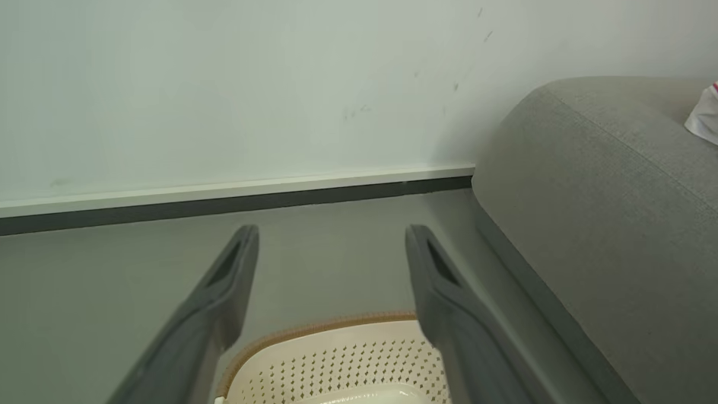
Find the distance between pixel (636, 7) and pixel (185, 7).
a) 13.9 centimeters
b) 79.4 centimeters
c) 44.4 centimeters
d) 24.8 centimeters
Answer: b) 79.4 centimeters
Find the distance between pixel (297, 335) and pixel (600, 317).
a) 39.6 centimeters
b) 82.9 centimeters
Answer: a) 39.6 centimeters
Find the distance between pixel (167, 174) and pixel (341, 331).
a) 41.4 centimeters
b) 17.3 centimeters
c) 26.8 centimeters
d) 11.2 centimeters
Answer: a) 41.4 centimeters
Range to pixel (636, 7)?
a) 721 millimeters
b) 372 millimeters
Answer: a) 721 millimeters
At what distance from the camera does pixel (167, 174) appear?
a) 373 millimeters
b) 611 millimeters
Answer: b) 611 millimeters
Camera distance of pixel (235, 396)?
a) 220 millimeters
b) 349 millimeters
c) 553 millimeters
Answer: b) 349 millimeters
